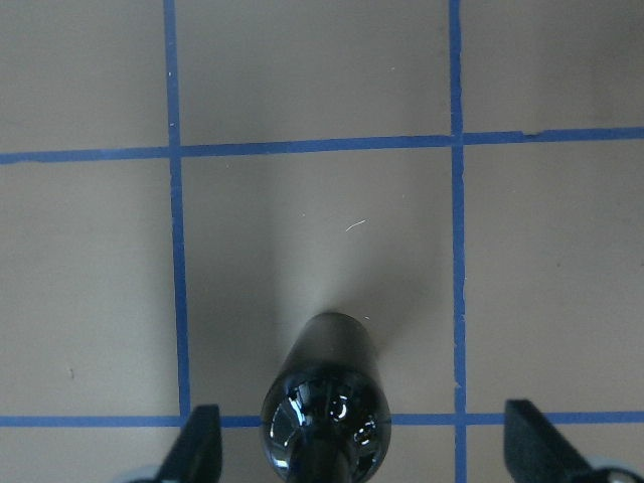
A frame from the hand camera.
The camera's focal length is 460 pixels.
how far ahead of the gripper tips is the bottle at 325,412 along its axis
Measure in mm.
~70 mm
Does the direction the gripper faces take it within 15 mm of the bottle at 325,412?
no
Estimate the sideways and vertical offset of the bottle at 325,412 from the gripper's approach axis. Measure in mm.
12 mm to the left, then 33 mm down
